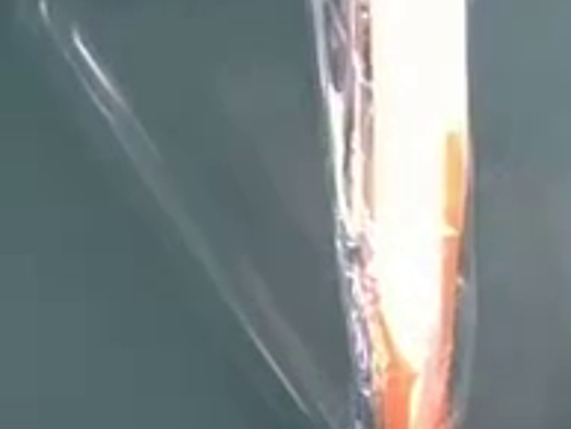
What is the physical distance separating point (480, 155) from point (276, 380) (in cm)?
6.3

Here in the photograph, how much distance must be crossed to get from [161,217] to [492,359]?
0.073m

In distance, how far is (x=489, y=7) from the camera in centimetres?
17.4

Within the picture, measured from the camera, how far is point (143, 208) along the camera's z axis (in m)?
0.195

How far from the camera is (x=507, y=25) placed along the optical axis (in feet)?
0.573

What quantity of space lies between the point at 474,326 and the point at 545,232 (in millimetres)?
24

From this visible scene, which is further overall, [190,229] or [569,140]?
[190,229]

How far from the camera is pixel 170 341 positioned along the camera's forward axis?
0.608 ft

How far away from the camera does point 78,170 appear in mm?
186

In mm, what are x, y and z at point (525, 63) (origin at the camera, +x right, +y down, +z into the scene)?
(44, -27, 176)

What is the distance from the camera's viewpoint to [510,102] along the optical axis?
17.8 centimetres

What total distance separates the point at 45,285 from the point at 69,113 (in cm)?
4.0

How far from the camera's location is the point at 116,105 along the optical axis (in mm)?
194

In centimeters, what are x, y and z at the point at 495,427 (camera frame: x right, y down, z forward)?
(4.4, 4.4, 19.5)

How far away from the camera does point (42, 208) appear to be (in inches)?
6.87

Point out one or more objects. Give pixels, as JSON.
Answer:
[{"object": "clear wrapper", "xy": [394, 107]}]
